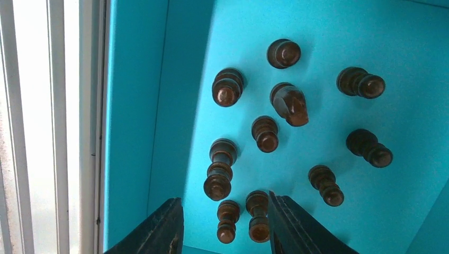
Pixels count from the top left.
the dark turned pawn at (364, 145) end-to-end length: 2.7 cm
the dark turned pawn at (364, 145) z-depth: 12.5 cm
